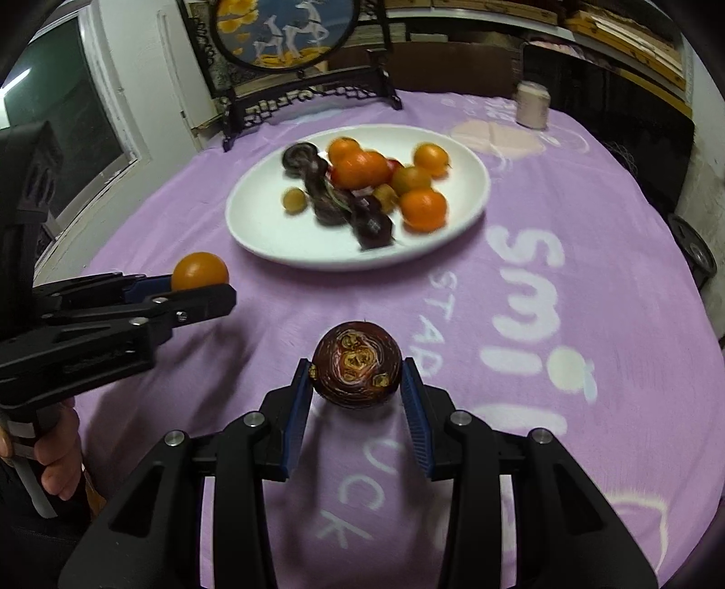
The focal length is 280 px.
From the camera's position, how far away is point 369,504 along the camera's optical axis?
0.371ft

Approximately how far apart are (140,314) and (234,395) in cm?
9.5

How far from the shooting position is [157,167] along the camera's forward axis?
40.11 inches

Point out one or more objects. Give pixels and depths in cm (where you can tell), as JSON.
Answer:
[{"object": "plate", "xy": [271, 244]}, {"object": "dark brown-purple fruit", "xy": [357, 371], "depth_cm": 11.0}, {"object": "orange", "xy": [199, 270], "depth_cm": 13.9}, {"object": "small pale can", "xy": [534, 104], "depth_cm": 33.7}]

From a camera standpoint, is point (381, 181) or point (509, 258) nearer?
point (509, 258)

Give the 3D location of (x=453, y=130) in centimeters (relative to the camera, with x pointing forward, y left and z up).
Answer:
(37.3, -15.3, 26.7)

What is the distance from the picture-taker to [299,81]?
46.0 cm

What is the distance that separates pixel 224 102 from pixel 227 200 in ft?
1.238

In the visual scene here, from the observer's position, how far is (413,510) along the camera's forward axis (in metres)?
0.108

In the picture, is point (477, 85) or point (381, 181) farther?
point (477, 85)

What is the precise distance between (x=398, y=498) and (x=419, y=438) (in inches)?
2.60

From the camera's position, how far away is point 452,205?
233 mm

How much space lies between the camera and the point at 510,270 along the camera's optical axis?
190 mm

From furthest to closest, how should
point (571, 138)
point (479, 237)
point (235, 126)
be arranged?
1. point (235, 126)
2. point (571, 138)
3. point (479, 237)

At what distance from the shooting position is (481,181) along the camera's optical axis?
219mm

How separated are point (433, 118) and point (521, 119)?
17.7 centimetres

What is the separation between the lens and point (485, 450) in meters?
0.062

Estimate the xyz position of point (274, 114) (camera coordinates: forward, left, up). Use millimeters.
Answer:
(519, 194, 416)
